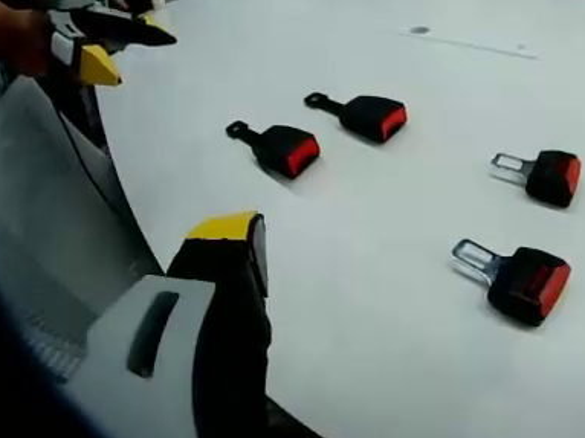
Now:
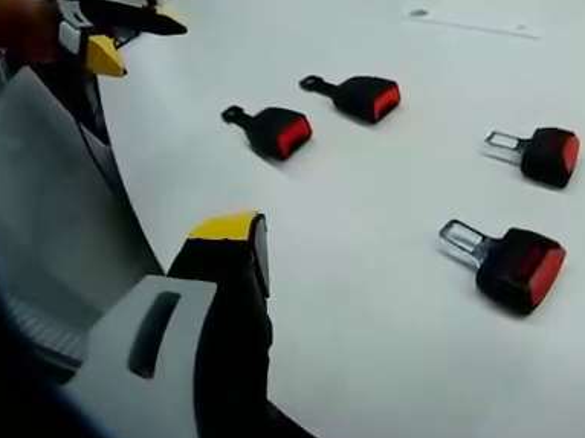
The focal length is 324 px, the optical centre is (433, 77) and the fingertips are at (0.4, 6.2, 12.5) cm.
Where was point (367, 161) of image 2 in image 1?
[376, 181]
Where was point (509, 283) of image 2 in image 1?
[520, 298]
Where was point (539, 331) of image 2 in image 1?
[546, 342]
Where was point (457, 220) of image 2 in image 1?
[468, 240]
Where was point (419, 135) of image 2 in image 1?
[426, 155]
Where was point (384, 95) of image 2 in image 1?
[391, 116]
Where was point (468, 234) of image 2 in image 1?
[479, 252]
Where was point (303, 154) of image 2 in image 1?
[311, 173]
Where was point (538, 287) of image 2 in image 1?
[546, 301]
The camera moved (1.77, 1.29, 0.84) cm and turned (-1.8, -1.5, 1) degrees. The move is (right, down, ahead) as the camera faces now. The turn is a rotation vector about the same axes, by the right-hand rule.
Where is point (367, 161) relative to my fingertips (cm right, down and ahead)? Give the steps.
Match in image 1: (376, 181)
Lens distortion: small
Without the rotation = (376, 181) rotated by (1.8, 1.5, -1) degrees = (387, 170)
Parallax in x = 387 - 367 = 20 px
Pixels from centre = 387 - 433 = -46 px
Depth = (focal length * move right - pixels from centre * move ahead) / parallax = (324 * 1.77 - (-46) * 0.84) / 20 = (573.48 - (-38.64)) / 20 = 612.12 / 20 = 30.6 cm
Right of the camera ~ -6.5 cm
Down from the camera ~ 8.2 cm
Offset = (right, down, depth) - fingertips = (-6.5, 8.2, 30.6) - (0.4, 6.2, 12.5) = (-6.9, 2.0, 18.1) cm
If I closed now, would that point be between the fingertips? no
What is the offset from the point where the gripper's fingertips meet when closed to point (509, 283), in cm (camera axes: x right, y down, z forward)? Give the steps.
Match in image 1: (520, 298)
Lens distortion: too large to triangulate
Depth by eye ~ 16.6 cm
Right of the camera ~ 4.7 cm
Down from the camera ~ 12.7 cm
Offset = (right, down, depth) - fingertips = (4.7, 12.7, 16.6) - (0.4, 6.2, 12.5) = (4.3, 6.5, 4.1) cm
If I closed now, would that point be between the fingertips? no
